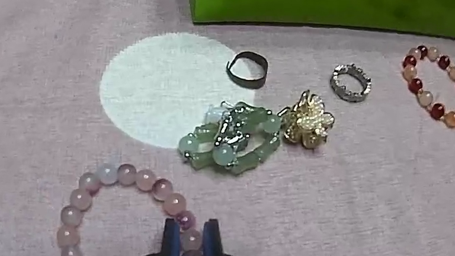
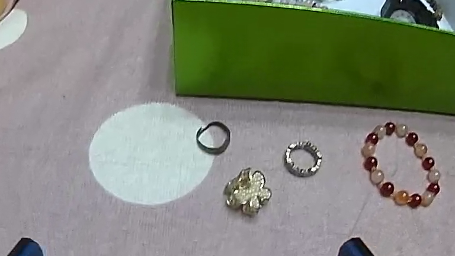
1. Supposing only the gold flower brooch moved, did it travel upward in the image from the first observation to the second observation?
No
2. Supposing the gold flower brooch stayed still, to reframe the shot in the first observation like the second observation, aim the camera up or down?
Up
